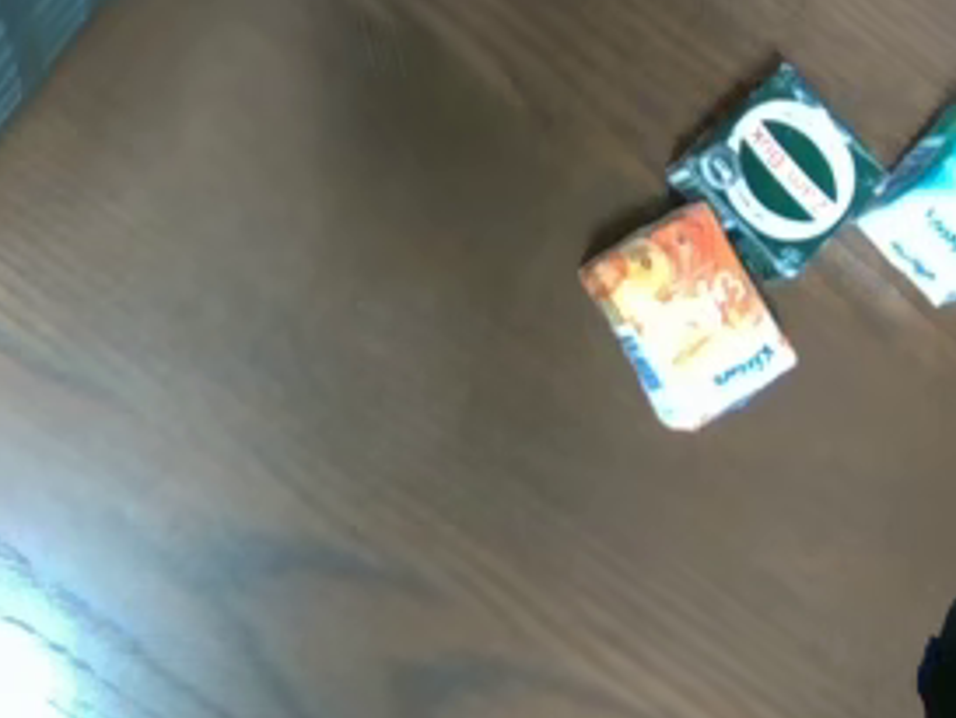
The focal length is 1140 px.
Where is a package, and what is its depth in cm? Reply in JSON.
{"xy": [674, 288], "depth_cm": 42.8}
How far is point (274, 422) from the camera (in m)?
0.43
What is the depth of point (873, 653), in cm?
45.7
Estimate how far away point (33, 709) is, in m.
0.41
